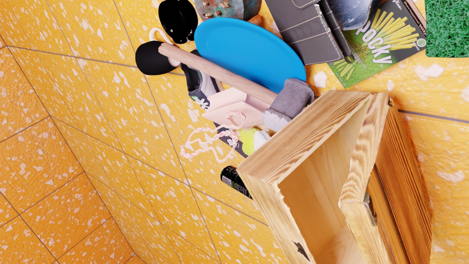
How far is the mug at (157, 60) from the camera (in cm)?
85.5
